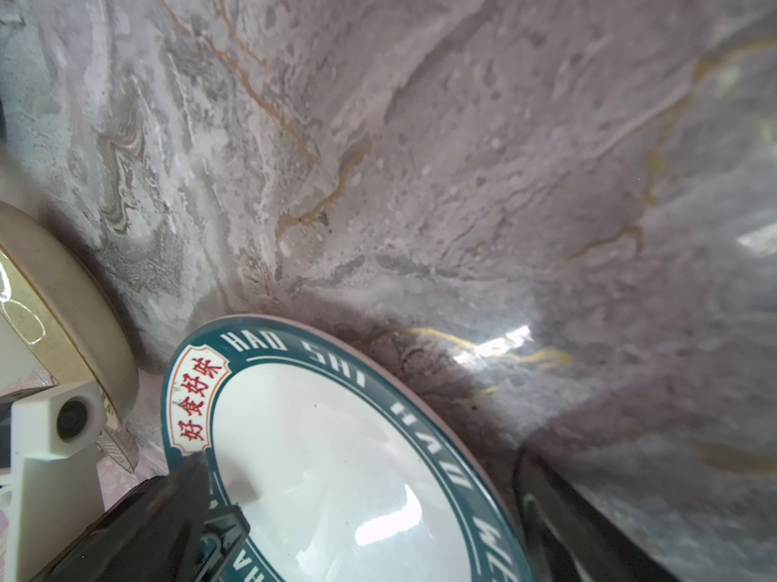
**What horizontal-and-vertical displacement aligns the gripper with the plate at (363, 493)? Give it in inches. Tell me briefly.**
You'd go 0.1 inches right and 1.6 inches down.

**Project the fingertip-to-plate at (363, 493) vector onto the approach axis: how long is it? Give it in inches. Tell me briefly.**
0.8 inches.

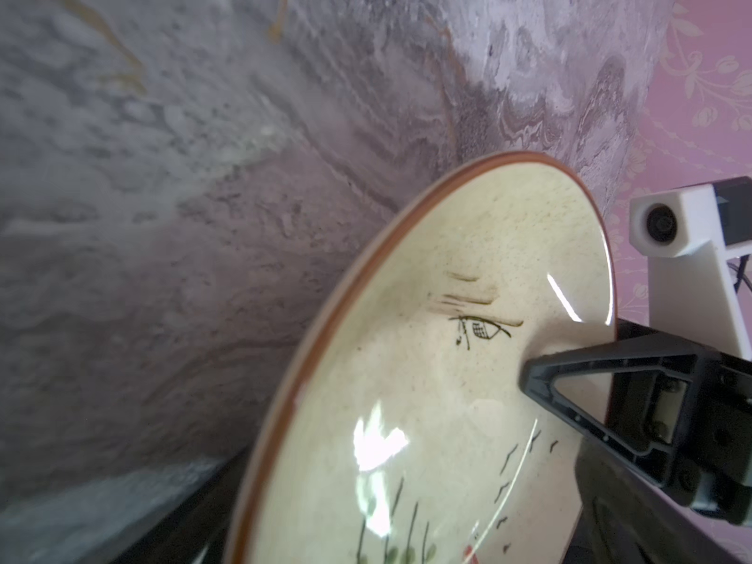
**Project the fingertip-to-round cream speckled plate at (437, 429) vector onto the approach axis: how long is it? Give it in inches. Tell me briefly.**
1.3 inches.

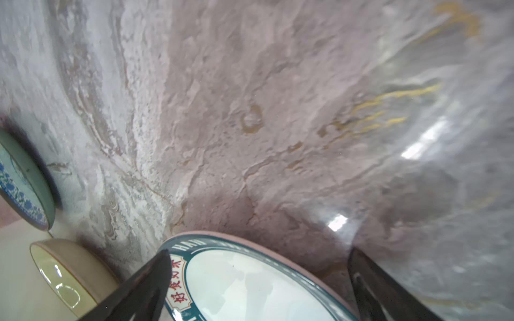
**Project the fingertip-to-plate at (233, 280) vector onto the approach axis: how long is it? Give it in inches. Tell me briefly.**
0.8 inches.

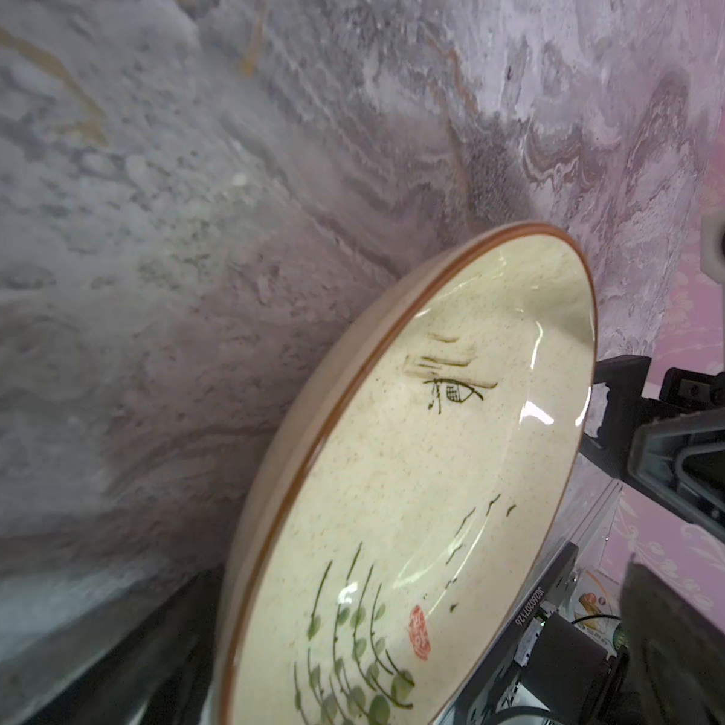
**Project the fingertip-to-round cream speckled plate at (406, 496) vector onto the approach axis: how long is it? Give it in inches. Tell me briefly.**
2.0 inches.

